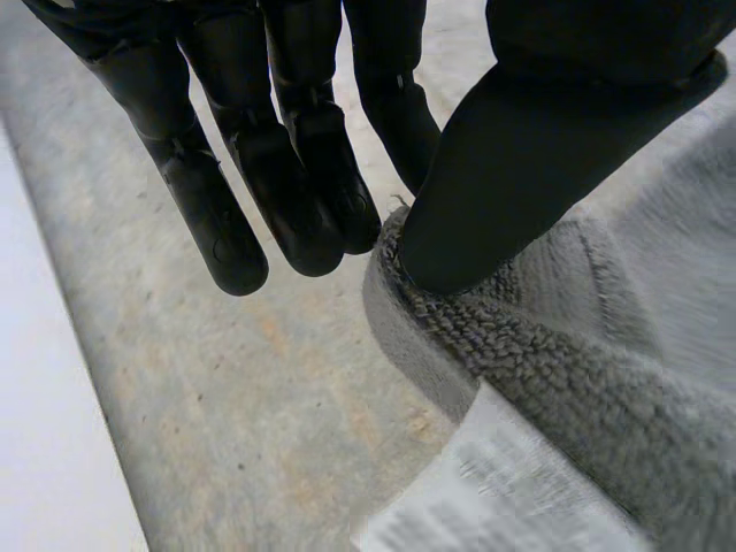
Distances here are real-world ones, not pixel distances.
Operator: how far away is pixel (206, 309) from pixel (128, 365)
Robot: 12.2 centimetres
Operator: How far are pixel (122, 409) and pixel (82, 360) from each other?
Robot: 10.3 centimetres
Operator: How far from pixel (104, 339) is pixel (291, 419)?
Robot: 28.7 centimetres
Operator: If you measured from the camera, would pixel (291, 419) or pixel (82, 360) be closer?
Robot: Pixel (291, 419)
Operator: Camera distance of pixel (212, 403)?
Robot: 53.5 centimetres
Operator: What's the distance from my viewpoint to pixel (128, 365)?
Robot: 57.4 centimetres
Operator: Estimate how far from the lens pixel (206, 309) is.
Robot: 57.9 centimetres
Operator: What's the z-distance of pixel (122, 409) from the camera?
Robot: 55.6 centimetres
